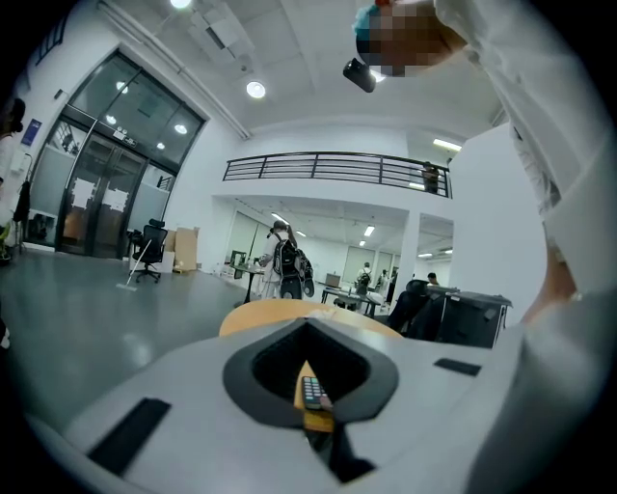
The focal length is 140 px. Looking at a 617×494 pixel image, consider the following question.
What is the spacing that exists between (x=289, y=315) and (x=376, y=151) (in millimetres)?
3674

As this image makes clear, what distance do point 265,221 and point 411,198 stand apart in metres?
5.370

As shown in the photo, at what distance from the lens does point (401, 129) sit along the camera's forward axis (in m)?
2.711

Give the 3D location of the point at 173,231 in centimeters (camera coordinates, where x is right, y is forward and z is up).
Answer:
(-334.2, 283.6, 38.7)

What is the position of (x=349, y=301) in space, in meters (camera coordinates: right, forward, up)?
(0.774, 2.563, -1.025)

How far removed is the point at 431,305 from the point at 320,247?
5701 millimetres

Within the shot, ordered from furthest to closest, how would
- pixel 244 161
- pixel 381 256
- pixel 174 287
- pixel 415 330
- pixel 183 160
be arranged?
pixel 381 256
pixel 244 161
pixel 183 160
pixel 174 287
pixel 415 330

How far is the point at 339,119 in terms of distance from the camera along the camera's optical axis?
296.6cm

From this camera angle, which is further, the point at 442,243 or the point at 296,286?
the point at 442,243

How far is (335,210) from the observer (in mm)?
3631

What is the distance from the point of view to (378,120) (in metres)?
2.687

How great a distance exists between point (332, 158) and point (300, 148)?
99.6 cm

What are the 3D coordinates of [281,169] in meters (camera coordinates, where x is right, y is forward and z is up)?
(-0.652, 3.380, 1.949)

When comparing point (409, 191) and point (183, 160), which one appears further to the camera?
point (183, 160)

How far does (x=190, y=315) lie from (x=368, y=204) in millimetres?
3361

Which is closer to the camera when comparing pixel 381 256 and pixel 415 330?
pixel 415 330

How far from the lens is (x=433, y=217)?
7.075ft

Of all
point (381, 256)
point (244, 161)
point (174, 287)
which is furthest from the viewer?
point (381, 256)

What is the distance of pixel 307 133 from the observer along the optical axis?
11.078 feet

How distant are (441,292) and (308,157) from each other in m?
3.659

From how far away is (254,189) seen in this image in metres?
3.348

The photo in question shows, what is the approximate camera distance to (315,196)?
2834 millimetres

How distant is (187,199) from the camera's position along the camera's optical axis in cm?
307.4
